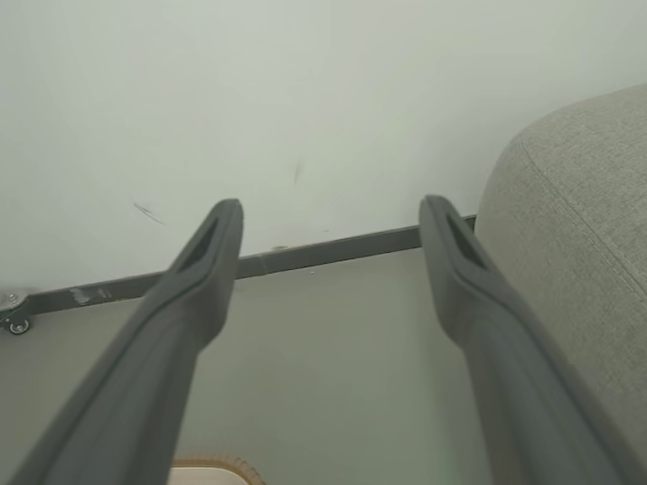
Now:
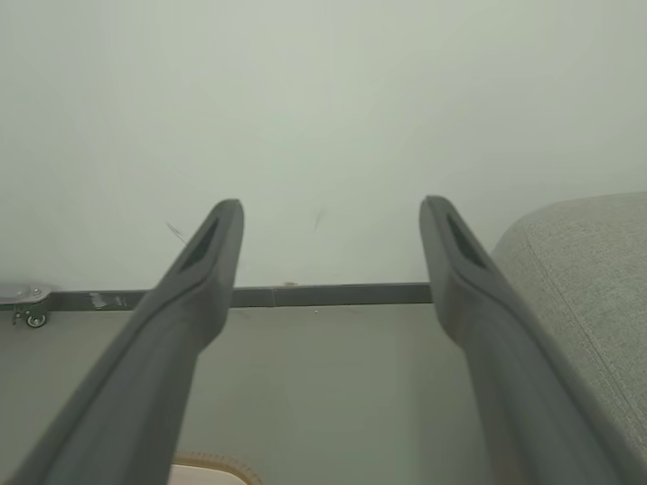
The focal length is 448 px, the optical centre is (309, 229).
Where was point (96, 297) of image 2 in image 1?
[77, 293]
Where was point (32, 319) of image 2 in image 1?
[14, 326]
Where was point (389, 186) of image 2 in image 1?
[367, 124]
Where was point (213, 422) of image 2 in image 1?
[214, 407]
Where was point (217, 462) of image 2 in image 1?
[210, 459]
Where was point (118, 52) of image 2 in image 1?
[36, 17]
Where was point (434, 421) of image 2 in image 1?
[448, 372]
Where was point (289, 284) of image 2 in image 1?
[277, 249]
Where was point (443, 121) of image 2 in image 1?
[416, 39]
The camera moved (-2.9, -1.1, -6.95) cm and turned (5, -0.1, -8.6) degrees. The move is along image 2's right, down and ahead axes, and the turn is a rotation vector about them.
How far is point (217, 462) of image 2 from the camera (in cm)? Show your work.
Match in image 1: (210, 459)
Lens distortion: small
Corrected for the turn = (210, 459) rotated by (-5, 0.1, 8.6) degrees = (168, 492)
Shift in x = 168 - 217 = -49 px
Pixels from centre = 168 - 309 = -141 px
Depth = (focal length * move right - pixels from centre * move ahead) / shift = (448 * (-2.9) - (-141) * (-6.95)) / (-49) = (-1299.2 - 979.95) / (-49) = -2279.15 / (-49) = 46.5 cm
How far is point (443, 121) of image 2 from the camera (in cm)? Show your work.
Match in image 1: (416, 39)
Lens distortion: small
Corrected for the turn = (416, 39) rotated by (-5, 0.1, 8.6) degrees = (437, 101)
Shift in y = 101 - 121 = -20 px
Pixels from centre = 101 - 229 = -128 px
Depth = (focal length * move down - pixels from centre * move ahead) / shift = (448 * (-1.1) - (-128) * (-6.95)) / (-20) = (-492.8 - 889.6) / (-20) = -1382.4 / (-20) = 69.1 cm
